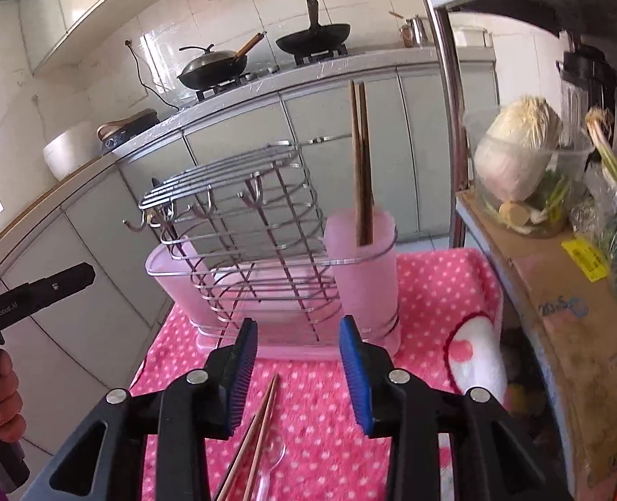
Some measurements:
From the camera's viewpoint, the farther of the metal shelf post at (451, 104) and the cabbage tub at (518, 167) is the metal shelf post.
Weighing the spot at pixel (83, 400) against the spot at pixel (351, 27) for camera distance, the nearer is the spot at pixel (83, 400).
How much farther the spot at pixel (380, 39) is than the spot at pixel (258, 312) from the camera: 0.713 meters.
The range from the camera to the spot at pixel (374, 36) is 1.060 meters.
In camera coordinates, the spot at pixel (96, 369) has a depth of 0.713 meters.
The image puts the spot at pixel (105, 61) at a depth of 1.098 meters.
